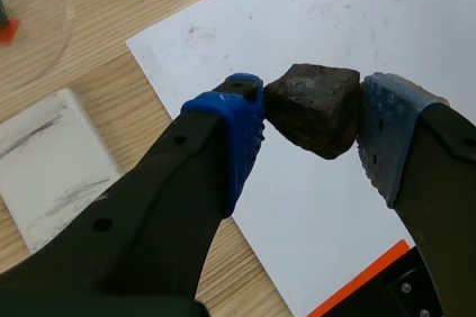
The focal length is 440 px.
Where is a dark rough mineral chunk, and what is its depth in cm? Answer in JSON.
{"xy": [313, 102], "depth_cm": 13.8}
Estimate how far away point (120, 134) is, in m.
0.274
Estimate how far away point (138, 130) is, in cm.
27.5
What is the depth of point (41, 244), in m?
0.239
